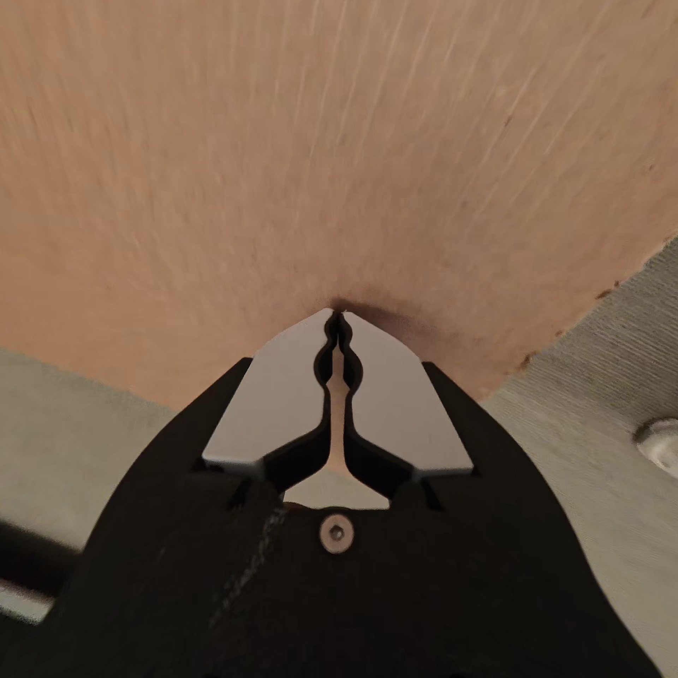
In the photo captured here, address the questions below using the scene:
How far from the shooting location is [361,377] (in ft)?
0.289

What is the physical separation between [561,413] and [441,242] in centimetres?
56.7

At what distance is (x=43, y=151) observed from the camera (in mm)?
124

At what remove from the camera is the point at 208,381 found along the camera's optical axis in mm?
194

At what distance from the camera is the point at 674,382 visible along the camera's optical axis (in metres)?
0.473

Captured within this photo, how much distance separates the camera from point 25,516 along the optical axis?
2.738 feet

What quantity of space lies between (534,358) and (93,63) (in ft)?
1.907

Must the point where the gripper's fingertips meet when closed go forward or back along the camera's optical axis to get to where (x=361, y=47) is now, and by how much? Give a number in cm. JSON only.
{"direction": "back", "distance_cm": 5.2}

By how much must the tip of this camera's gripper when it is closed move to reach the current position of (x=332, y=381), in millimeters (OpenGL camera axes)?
(-3, -36, -23)

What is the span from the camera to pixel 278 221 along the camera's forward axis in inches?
4.82

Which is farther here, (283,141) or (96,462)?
(96,462)

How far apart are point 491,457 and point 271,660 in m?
0.055

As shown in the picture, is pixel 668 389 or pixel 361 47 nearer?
pixel 361 47

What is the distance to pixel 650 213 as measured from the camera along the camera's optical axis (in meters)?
0.099

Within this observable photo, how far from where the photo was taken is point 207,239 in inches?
5.18

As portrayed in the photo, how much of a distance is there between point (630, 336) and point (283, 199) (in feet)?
1.942

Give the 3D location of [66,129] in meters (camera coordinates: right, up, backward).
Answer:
(-0.113, 0.087, -0.118)

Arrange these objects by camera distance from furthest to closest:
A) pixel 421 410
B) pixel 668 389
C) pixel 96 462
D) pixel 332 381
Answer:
pixel 96 462 > pixel 668 389 > pixel 332 381 > pixel 421 410

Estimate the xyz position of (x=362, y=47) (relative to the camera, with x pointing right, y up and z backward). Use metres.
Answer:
(0.007, 0.092, -0.090)

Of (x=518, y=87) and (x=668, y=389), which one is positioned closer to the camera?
(x=518, y=87)

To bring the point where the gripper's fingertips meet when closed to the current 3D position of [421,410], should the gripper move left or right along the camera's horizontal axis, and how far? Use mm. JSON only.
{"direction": "right", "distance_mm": 23}

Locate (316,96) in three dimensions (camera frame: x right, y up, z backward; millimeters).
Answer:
(-8, 85, -100)

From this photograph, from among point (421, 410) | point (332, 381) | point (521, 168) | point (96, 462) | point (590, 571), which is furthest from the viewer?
point (96, 462)

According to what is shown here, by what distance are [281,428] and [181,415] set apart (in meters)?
0.026

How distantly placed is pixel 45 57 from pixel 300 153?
0.105 m

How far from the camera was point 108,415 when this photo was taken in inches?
25.45

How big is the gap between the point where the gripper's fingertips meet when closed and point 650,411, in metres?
0.666
